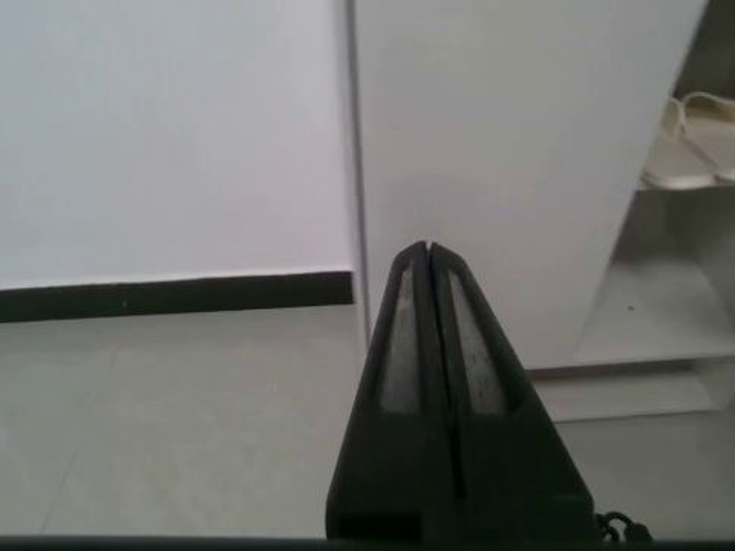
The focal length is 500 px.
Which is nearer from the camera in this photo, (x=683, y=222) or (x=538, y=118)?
(x=538, y=118)

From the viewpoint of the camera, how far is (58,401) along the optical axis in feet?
2.147

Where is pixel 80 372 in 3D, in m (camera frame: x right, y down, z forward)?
(-0.388, 0.132, 0.683)

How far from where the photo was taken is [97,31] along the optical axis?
511 mm

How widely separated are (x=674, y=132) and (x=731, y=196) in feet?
0.442

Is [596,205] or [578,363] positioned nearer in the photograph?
[596,205]

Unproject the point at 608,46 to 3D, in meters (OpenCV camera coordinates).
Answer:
(0.151, -0.144, 0.307)

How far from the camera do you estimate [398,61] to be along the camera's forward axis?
0.305m

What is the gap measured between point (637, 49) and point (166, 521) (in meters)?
0.617

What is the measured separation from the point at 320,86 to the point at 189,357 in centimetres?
40.0

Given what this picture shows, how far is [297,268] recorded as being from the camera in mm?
706

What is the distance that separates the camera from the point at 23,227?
648 millimetres

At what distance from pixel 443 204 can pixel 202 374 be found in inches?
17.60

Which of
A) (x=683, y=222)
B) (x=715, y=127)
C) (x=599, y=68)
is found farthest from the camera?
(x=683, y=222)

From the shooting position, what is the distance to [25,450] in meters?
0.612

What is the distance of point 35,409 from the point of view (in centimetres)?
64.8

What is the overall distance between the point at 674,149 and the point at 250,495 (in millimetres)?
580

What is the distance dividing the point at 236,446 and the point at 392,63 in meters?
0.482

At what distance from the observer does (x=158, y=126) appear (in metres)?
0.573

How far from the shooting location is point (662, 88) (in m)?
0.325

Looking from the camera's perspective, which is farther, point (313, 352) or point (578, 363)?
point (313, 352)

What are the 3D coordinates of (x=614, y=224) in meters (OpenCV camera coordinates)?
(0.202, -0.042, 0.400)

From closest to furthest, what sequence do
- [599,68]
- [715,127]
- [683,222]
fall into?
1. [599,68]
2. [715,127]
3. [683,222]
